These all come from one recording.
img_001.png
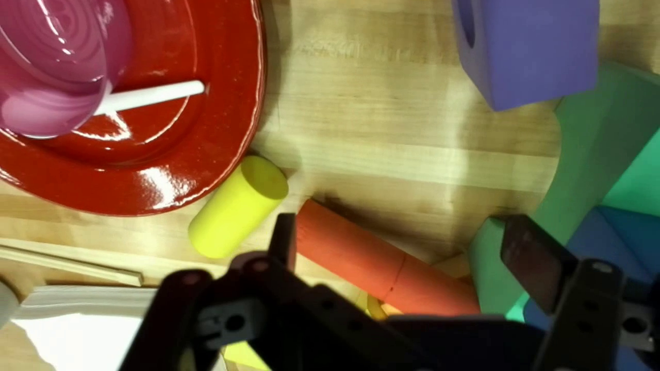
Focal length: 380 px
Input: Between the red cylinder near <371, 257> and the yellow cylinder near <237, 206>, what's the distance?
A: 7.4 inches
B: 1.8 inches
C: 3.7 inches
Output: C
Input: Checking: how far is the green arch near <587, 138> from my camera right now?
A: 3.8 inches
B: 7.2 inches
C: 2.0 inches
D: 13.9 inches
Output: B
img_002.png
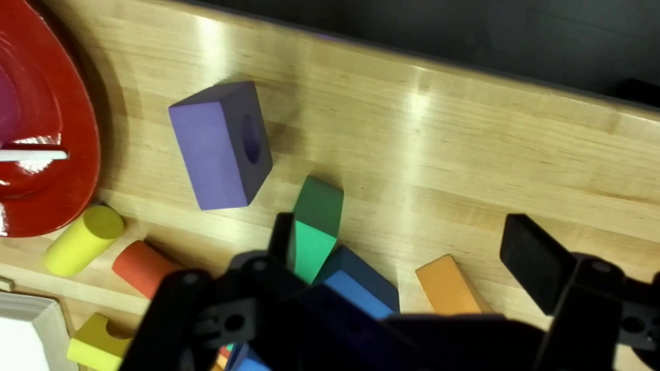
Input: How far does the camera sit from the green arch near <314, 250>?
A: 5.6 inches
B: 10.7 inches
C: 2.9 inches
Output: B
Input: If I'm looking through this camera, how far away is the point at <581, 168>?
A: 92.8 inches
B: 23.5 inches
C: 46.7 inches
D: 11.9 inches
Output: D
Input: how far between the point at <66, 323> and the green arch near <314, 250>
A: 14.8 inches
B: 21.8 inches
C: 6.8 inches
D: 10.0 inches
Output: A
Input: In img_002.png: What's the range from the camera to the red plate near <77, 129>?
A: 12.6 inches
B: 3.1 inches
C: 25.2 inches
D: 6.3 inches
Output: A
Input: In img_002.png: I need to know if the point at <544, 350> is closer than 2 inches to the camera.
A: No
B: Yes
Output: A
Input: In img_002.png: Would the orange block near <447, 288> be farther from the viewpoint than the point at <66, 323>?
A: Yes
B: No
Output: B
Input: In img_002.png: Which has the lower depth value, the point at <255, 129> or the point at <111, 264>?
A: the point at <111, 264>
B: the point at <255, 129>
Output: B
